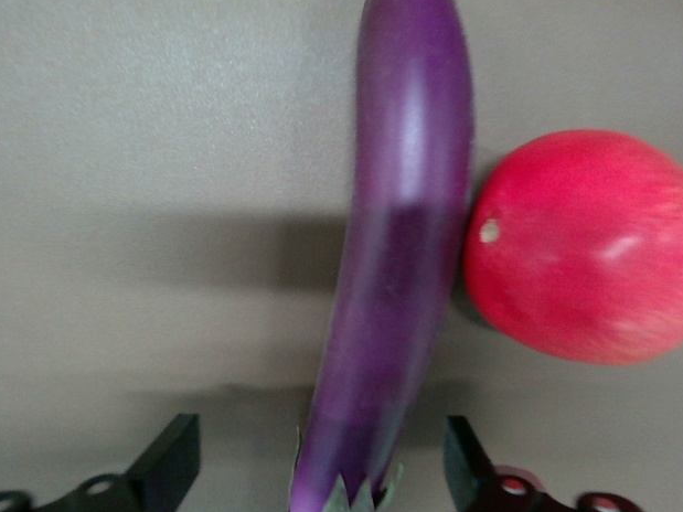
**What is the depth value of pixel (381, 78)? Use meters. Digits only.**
0.131

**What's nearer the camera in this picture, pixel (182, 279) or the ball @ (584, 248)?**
ball @ (584, 248)

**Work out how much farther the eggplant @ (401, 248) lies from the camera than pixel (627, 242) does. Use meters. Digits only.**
0.024

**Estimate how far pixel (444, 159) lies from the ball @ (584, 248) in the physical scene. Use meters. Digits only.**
0.047

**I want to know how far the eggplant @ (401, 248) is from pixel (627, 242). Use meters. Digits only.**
0.061

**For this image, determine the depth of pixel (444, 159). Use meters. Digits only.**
0.129

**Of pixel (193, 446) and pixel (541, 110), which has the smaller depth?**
pixel (193, 446)

